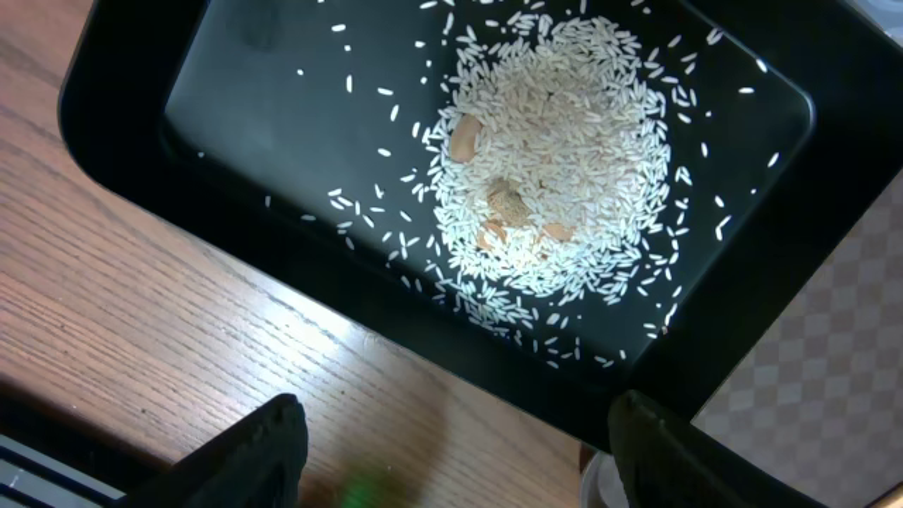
In gripper-forward terms, how far away is the black tray at pixel (151, 112) from the tips?
(1) 2.6 in (2) 4.9 in
Answer: (2)
From the wrist camera, does the black tray at pixel (151, 112) show up left or right of the gripper?
(1) left (2) right
Answer: (1)
